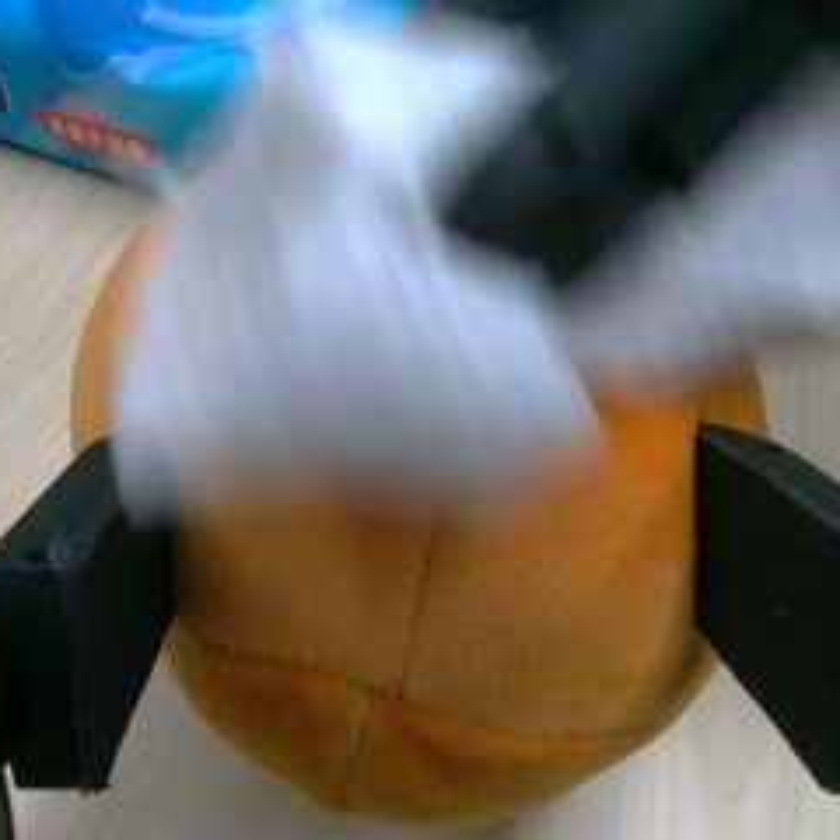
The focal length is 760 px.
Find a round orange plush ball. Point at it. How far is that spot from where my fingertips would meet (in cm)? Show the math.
Where the fingertips would meet: at (425, 470), depth ≈ 11.4 cm
Round orange plush ball: at (435, 663), depth ≈ 8.2 cm
Ahead = object depth - fingertip depth = 8.2 - 11.4 = -3.2 cm
Right of the fingertips ≈ -0.2 cm
Down from the fingertips ≈ 1.9 cm
Straight-line distance = √(ahead² + right² + down²) = √((-3.2)² + (-0.2)² + 1.9²) = 3.7 cm
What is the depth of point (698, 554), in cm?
9.1
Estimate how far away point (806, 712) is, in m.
0.074
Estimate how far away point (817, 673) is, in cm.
7.3
